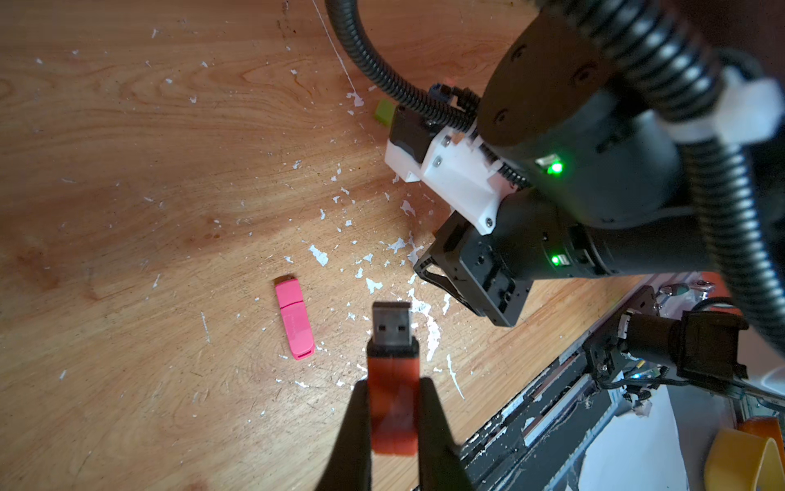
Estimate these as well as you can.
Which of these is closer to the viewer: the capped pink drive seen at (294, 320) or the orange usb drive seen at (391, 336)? The orange usb drive
